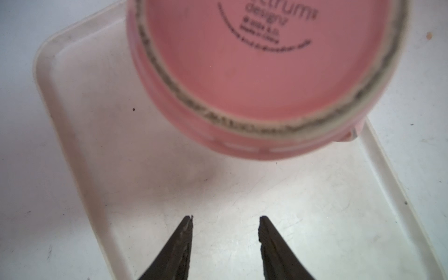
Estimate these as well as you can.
You're trying to reach the tray at (72, 121). Move left or right?

For alignment with the tray at (72, 121), the direction of travel is left.

Report the distance the tray at (72, 121) lies ahead of the fingertips along the gripper's heading. (in centimetres)

Along the gripper's pointing direction, the tray at (72, 121) lies ahead of the fingertips by 9.0cm.

